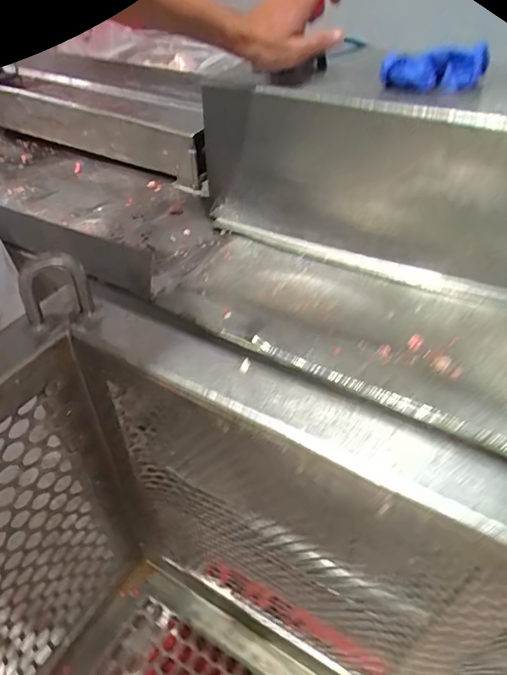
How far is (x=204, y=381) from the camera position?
45.6 cm

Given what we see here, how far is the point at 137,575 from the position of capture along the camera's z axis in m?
0.901

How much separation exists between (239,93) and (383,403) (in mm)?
469

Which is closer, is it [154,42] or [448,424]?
[448,424]

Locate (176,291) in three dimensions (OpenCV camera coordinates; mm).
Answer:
(-104, -62, 627)

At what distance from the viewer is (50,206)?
90.9 centimetres

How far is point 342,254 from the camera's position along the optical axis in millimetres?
693

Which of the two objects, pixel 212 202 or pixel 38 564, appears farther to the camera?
pixel 212 202

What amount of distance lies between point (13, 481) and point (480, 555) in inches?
19.86

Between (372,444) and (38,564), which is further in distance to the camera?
(38,564)

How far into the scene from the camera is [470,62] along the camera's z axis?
555 mm

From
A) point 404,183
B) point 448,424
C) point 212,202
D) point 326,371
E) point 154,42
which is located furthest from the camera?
point 154,42

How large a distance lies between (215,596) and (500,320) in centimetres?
70.1

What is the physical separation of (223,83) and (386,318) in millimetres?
403

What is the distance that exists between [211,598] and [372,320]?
2.051 ft

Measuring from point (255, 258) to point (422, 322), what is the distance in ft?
0.842

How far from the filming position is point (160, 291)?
0.617m

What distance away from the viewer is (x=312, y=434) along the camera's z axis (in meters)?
0.413

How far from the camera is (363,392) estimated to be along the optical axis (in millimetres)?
511

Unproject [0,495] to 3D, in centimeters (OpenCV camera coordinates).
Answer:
(-29.8, 18.6, 54.7)

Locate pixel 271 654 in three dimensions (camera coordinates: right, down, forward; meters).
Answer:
(0.031, 0.555, 0.811)

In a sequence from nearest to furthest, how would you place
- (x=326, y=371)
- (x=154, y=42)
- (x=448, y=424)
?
(x=448, y=424), (x=326, y=371), (x=154, y=42)

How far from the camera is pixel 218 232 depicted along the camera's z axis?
2.425 ft
